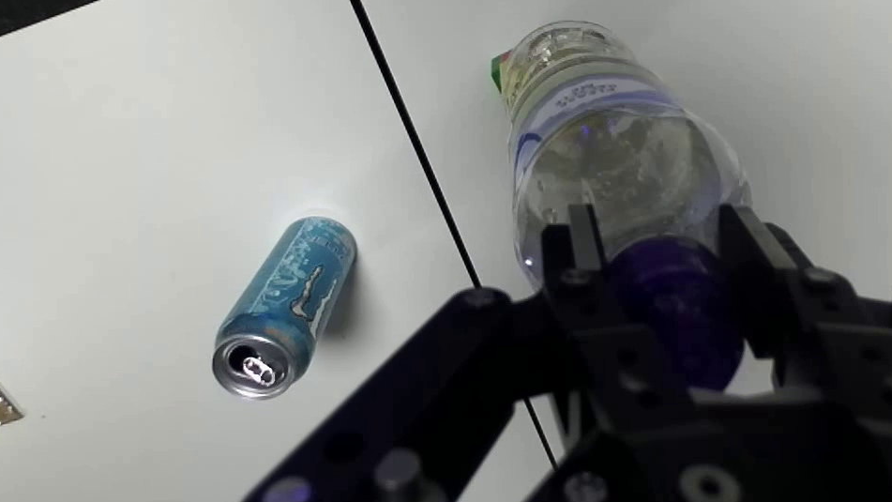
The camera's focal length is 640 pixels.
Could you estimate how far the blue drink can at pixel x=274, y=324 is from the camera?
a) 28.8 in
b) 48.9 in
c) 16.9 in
c
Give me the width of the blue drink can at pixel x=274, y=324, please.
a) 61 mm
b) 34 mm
a
